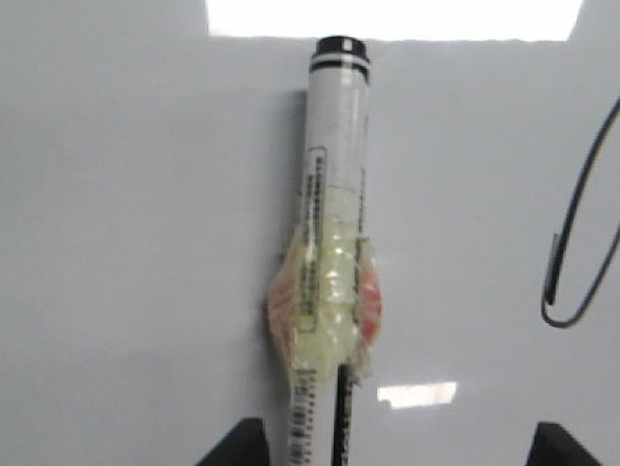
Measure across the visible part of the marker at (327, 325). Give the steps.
Actual span ≈ 1.7 cm
Opposite edges: (290, 324), (360, 326)
Apparent span = √((360 − 290)² + (326 − 324)²) = 70 px
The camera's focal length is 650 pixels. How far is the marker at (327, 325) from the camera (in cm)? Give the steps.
Distance from the camera = focal length × actual span / apparent span = 650 × 1.7 / 70 = 15.8 cm
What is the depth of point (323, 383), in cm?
15.5
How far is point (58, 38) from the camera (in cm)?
17.2
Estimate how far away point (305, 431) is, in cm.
15.5
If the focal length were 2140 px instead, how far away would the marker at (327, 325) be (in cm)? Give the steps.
Distance from the camera = focal length × actual span / apparent span = 2140 × 1.7 / 70 = 52.0 cm
